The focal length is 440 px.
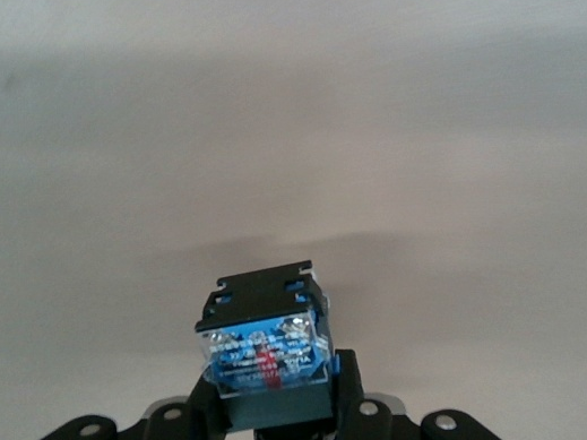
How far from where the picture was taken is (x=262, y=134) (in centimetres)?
15.5

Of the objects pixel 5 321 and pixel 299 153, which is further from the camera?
pixel 5 321

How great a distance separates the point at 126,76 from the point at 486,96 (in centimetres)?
12.3

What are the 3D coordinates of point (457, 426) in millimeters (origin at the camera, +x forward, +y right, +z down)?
(106, 40, 50)

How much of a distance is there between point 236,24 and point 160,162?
0.06 metres

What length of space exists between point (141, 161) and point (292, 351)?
88 millimetres

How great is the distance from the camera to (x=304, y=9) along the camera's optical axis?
13.8 cm

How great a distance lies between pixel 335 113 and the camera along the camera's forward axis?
0.496 ft

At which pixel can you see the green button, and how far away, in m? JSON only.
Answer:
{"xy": [268, 342], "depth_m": 0.120}

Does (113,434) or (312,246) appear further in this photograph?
(312,246)

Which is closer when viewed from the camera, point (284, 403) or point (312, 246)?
point (284, 403)

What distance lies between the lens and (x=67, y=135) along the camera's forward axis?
0.16m

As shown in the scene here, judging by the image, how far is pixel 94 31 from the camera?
0.14 metres

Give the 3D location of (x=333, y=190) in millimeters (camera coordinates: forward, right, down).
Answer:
(163, 15, -11)

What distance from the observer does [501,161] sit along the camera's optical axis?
0.16 meters

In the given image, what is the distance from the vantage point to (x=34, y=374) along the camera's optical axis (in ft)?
0.66

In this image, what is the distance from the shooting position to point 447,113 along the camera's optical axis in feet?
0.49

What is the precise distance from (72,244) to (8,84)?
0.202 ft
